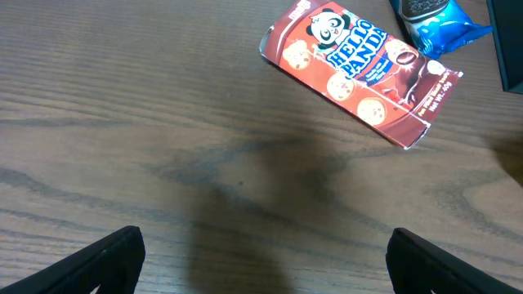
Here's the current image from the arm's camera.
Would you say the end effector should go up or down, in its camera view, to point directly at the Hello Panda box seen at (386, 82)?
Up
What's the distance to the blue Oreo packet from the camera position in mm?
Approx. 223 mm
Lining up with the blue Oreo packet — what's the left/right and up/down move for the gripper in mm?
Right 152 mm, up 65 mm
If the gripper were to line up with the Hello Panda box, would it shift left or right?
Right
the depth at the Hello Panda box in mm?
Approx. 195 mm
